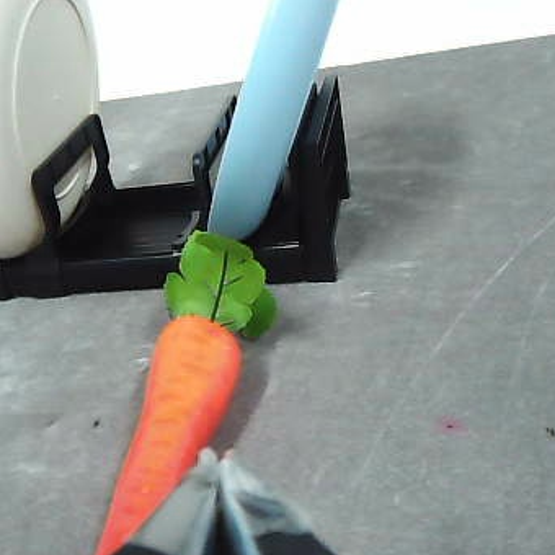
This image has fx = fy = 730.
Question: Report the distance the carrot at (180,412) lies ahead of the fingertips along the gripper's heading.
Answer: About 148 mm

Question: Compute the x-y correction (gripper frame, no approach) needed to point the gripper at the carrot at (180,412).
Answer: 16 mm left / 64 mm down

